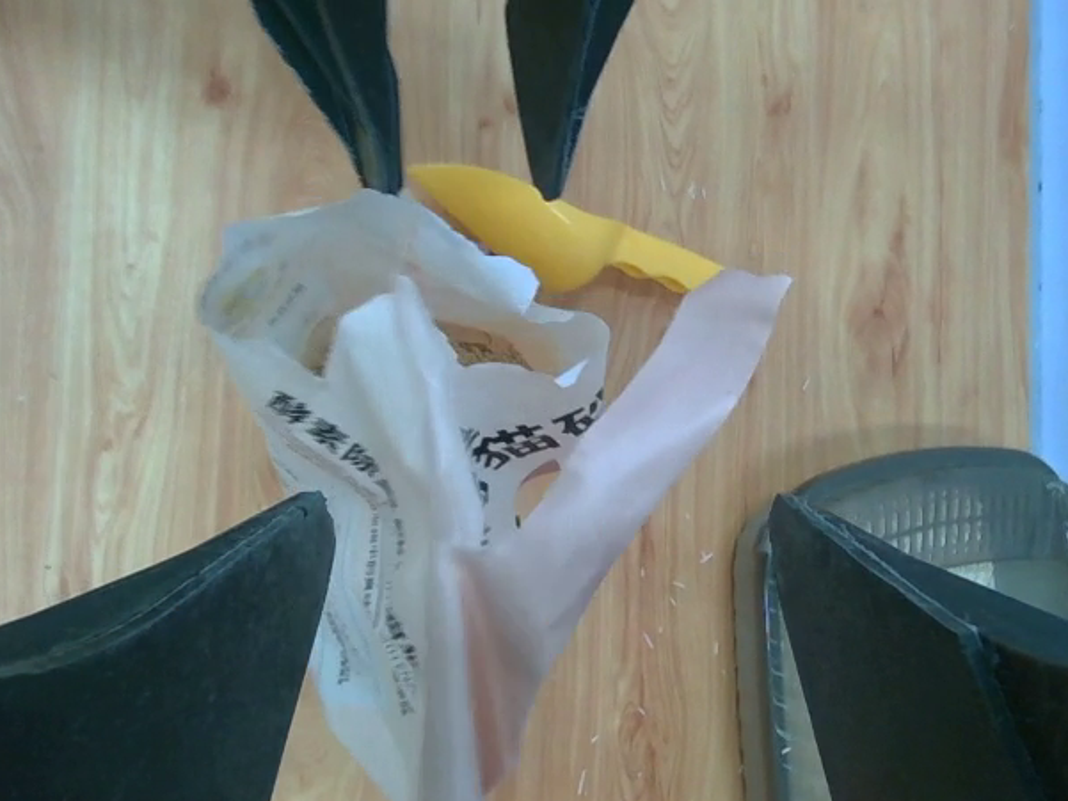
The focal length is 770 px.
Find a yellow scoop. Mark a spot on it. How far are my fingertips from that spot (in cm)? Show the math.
Where the fingertips would meet: at (525, 514), depth ≈ 14.9 cm
Yellow scoop: at (565, 240), depth ≈ 40.3 cm
Forward = object depth − fingertip depth = 40.3 − 14.9 = 25.4 cm
Right of the fingertips ≈ 1.1 cm
Down from the fingertips ≈ -11.4 cm
Straight-line distance = √(forward² + right² + down²) = √(25.4² + 1.1² + (-11.4)²) = 27.9 cm
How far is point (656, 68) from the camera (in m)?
0.481
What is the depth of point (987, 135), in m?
0.588
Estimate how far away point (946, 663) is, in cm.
6.9
